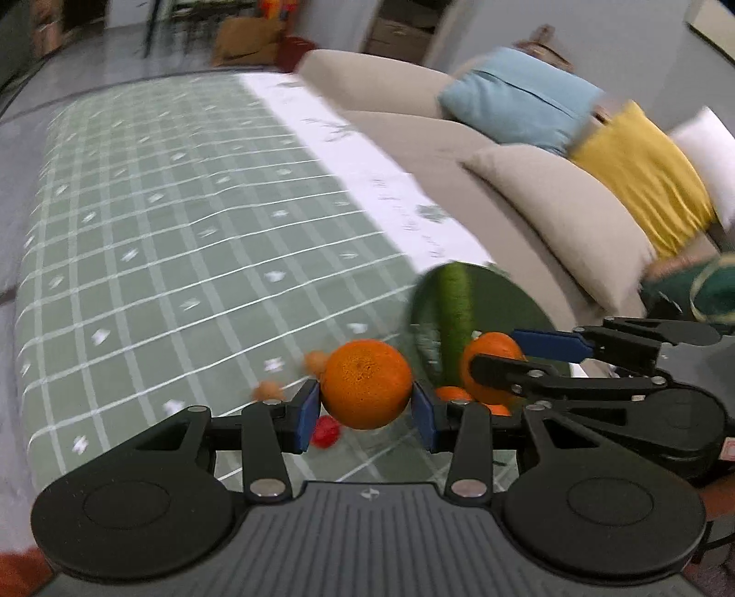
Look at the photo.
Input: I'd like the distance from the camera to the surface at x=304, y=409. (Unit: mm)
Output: around 114 millimetres
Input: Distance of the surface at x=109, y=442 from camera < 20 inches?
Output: yes
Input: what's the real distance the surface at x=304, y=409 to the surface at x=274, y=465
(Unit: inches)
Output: around 1.8 inches
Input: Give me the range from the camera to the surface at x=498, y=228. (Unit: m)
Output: around 0.582 metres
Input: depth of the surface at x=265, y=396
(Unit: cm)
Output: around 25.9 centimetres
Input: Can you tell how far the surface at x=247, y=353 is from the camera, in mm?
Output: around 298 millimetres
